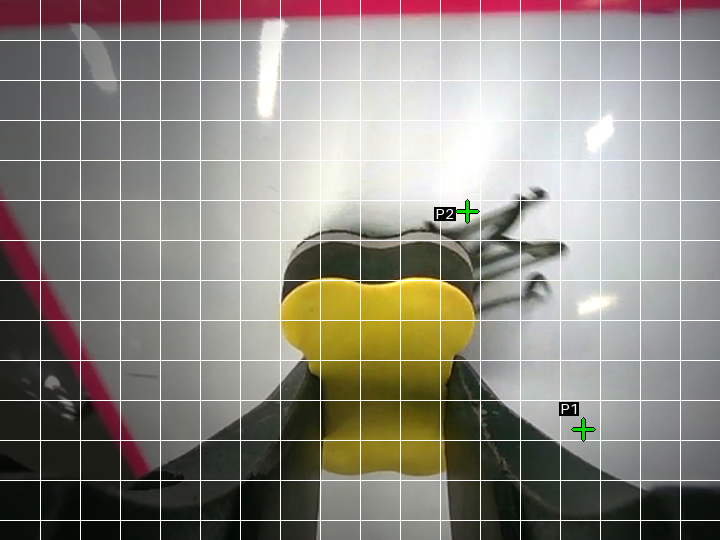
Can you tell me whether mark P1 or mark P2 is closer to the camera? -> mark P2
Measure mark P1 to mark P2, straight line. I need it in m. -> 0.078
